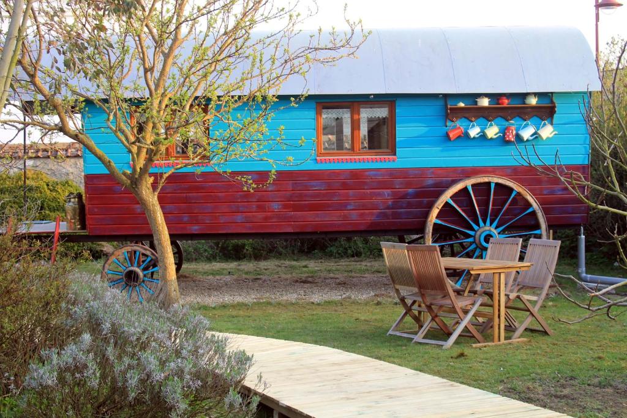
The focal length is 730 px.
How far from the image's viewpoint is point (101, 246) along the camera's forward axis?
1397 cm

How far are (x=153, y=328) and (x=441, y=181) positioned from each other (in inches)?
279

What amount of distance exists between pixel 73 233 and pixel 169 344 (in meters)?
6.79

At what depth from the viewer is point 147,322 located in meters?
3.93

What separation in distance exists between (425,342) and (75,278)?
10.7 feet

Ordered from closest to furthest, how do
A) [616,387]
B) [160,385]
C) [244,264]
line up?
[160,385]
[616,387]
[244,264]

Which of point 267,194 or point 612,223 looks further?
point 612,223

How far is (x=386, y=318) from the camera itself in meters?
8.30

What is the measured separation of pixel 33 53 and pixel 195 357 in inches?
277

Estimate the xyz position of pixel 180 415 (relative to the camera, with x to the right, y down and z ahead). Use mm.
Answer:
(-589, 920, 3232)

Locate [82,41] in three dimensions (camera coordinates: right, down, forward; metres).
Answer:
(-1.93, -1.40, 6.08)

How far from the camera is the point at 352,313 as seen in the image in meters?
8.83

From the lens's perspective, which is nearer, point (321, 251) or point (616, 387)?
point (616, 387)

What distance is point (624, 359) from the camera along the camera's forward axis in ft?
19.7

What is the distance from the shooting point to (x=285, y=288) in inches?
441

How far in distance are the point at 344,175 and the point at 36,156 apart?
7.72 metres

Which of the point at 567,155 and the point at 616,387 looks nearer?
the point at 616,387

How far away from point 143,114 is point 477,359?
4252 mm

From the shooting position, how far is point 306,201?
10148 mm

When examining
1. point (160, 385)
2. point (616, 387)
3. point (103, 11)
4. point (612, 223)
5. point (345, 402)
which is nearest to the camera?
point (160, 385)

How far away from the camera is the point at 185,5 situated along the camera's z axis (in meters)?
7.73

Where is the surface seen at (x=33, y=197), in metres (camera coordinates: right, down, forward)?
(-4.86, -0.20, 12.66)

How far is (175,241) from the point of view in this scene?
11.7 meters
